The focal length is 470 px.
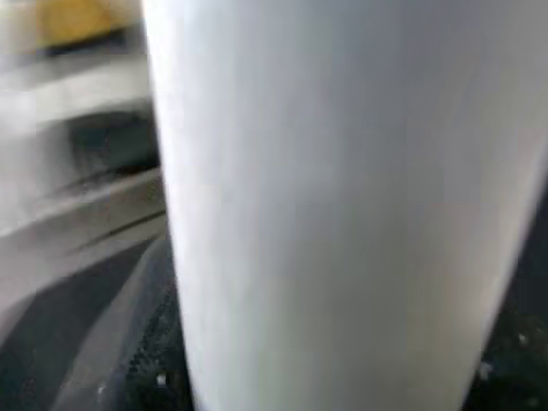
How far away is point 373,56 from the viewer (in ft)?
0.137

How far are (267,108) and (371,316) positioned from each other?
1.07 inches

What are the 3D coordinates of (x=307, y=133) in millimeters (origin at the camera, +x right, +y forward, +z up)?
(3, 46, 7)

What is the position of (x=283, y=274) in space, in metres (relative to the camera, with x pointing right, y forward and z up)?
(0.001, 0.054, -0.008)

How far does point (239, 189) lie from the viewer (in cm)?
5.1

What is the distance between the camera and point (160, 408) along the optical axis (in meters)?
0.058

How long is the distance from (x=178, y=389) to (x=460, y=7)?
2.05 inches

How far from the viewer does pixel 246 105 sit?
1.82 inches

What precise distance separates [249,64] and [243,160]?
10 mm

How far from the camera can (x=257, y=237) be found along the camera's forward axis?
0.053 meters

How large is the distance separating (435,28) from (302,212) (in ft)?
0.070

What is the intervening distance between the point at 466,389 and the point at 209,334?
0.112 feet

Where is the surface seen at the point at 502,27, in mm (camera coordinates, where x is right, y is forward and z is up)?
(21, 43, 16)

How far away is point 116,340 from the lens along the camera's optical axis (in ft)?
0.203

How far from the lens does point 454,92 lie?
0.146 ft

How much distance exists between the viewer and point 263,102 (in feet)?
0.149

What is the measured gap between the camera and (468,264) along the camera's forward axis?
5.6 centimetres
